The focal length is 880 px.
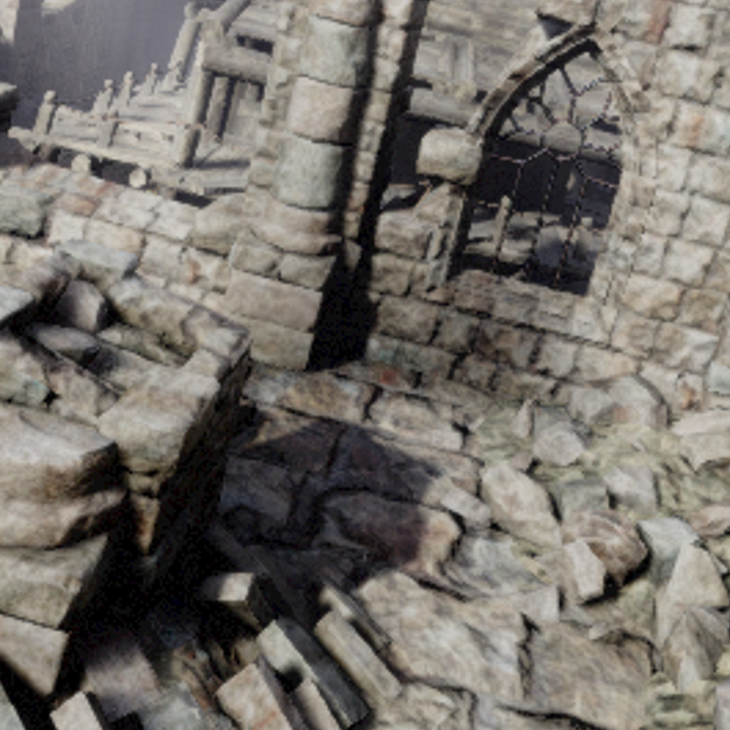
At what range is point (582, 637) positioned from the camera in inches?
273

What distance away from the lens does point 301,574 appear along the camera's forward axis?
6919mm

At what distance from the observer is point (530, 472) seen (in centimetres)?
849

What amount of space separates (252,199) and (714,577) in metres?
5.69

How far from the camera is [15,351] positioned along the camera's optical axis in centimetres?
485

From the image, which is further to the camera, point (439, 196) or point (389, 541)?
point (439, 196)

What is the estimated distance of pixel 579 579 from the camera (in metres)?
7.11

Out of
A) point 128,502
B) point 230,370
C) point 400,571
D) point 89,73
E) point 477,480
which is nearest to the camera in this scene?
point 128,502

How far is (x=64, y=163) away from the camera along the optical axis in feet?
74.8

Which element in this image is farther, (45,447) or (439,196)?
(439,196)

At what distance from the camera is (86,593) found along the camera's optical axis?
4.80 meters

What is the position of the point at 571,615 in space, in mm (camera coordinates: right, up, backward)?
(1590, -1811, -7118)

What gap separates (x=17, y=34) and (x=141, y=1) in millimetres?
9527

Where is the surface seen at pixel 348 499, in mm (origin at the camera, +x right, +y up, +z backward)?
(-104, -1045, -7829)

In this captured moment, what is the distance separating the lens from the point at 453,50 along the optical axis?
52.0 ft

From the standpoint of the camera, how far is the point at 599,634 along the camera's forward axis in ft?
22.7

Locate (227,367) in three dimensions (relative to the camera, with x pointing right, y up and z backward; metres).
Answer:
(-0.82, 0.03, -5.59)

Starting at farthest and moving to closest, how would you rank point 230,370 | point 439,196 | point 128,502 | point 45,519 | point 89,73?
point 89,73 > point 439,196 > point 230,370 > point 128,502 > point 45,519

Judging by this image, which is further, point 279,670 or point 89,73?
point 89,73

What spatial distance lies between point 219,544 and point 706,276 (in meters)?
5.82

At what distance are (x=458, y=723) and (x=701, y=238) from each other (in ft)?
17.9

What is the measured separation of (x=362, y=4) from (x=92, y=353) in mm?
4724

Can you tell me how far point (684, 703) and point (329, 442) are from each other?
11.9 feet
